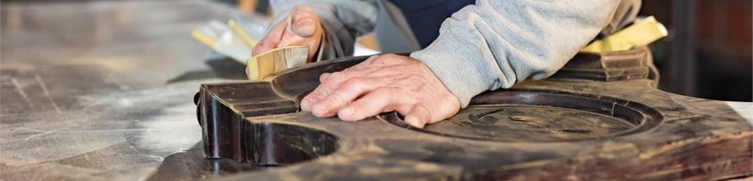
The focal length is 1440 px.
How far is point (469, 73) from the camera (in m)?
1.549
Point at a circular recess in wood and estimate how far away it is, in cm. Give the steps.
Pixel: (541, 118)
Opposite edges: (385, 120), (659, 115)
Apparent span = sqrt((659 - 385)**2 + (120 - 115)**2) = 274 px
Actual span ~ 29.0 cm
Depth = focal length * actual span / apparent span = 1440 * 29.0 / 274 = 152.4 cm
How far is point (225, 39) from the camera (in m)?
2.199
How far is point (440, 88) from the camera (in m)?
1.523
